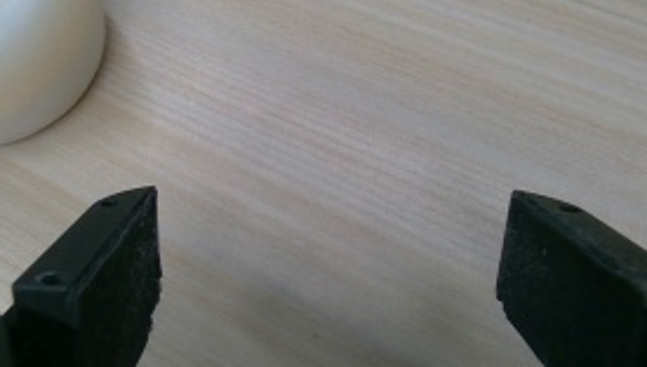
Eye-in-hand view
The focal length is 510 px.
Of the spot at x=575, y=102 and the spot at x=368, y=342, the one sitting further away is the spot at x=575, y=102.
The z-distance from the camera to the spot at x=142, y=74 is 144 millimeters.
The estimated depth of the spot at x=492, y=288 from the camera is 125 millimeters.
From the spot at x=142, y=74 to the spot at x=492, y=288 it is 110 millimeters.
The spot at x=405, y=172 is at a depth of 135 millimeters.
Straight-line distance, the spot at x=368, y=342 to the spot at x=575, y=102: 85 millimeters.
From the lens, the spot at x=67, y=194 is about 131 millimeters away.
